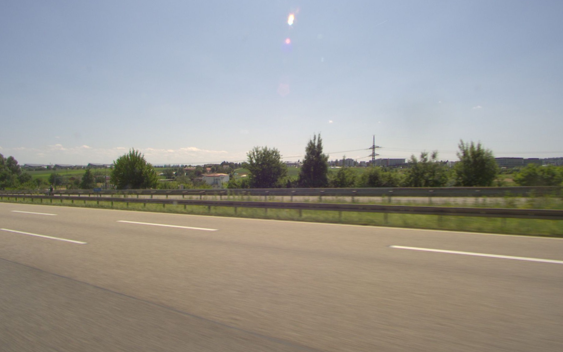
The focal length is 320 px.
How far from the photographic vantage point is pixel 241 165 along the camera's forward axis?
130ft

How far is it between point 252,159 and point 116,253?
1322 inches

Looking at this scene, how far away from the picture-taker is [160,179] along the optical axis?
5587 cm

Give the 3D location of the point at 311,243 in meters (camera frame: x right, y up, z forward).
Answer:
(0.81, -1.76, 8.70)

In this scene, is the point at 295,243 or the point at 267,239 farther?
the point at 267,239

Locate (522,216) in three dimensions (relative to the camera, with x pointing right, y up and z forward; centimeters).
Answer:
(793, -129, 1071)

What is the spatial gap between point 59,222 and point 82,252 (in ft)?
26.1

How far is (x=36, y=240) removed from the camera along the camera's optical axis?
9.00 metres

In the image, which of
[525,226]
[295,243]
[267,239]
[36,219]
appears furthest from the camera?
[36,219]

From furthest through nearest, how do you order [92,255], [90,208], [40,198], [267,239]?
1. [40,198]
2. [90,208]
3. [267,239]
4. [92,255]

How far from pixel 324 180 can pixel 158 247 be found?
94.3 feet

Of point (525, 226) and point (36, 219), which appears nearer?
point (525, 226)

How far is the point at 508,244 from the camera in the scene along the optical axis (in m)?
8.69

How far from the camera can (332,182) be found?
35.4 meters

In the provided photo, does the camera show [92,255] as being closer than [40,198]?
Yes

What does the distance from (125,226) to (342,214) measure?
31.9 ft

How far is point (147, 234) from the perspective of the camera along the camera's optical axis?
1009cm

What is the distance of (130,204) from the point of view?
2337cm

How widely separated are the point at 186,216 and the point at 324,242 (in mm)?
9845

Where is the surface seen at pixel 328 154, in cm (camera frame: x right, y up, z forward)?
(525, 229, 3583)

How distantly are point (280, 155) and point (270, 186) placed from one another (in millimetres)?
4376

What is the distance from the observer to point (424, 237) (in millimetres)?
9783

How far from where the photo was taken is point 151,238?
924 centimetres
